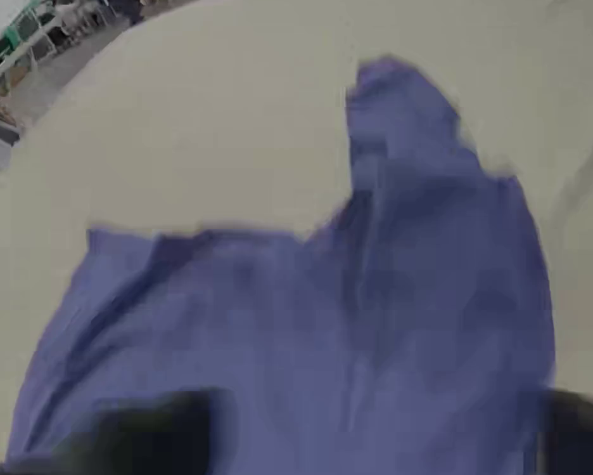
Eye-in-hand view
> What's the range from the camera to the surface at <543, 221>, in inches?
9.5 inches
> depth from camera for the surface at <329, 163>
Use inches.
14.3 inches
> How far into the scene is the surface at <410, 127>, counting from the camera, in inches?
12.9 inches
> I want to know how far the surface at <346, 14> is from the camera. Use inches.
23.5 inches
